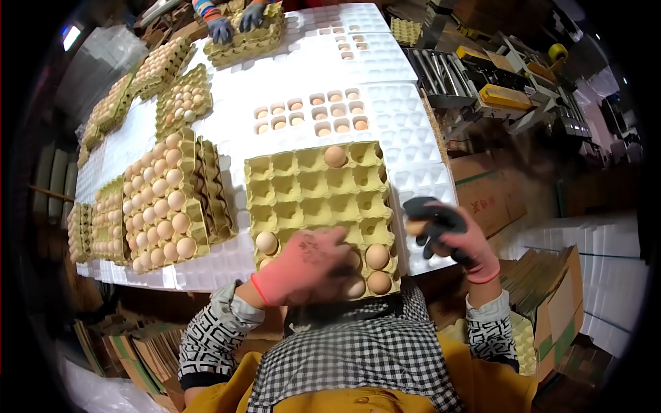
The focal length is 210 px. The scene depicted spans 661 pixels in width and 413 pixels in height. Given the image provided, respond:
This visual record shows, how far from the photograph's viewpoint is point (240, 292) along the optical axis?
0.27 metres

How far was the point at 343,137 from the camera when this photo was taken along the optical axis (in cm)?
57.3

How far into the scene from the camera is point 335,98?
60.3 centimetres

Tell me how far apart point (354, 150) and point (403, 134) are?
25.3 cm

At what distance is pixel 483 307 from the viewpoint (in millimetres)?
259

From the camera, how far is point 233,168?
0.57m

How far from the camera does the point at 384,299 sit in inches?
16.06

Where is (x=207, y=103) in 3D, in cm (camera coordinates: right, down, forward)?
(-43.8, -38.0, 57.0)

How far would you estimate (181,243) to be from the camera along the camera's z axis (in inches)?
13.02

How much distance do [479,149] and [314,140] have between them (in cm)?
154.5

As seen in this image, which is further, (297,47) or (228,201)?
(297,47)

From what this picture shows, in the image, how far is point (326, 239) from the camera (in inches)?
11.76

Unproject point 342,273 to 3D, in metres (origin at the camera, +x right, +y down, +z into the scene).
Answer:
(0.016, 0.095, 0.321)

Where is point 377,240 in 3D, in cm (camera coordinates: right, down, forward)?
(8.2, 5.2, 37.7)

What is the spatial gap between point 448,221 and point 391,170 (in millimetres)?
328

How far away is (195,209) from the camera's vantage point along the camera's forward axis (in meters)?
0.35

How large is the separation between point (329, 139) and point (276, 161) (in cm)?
22.9

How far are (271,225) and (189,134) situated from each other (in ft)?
0.95

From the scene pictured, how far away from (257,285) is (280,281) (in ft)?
0.11
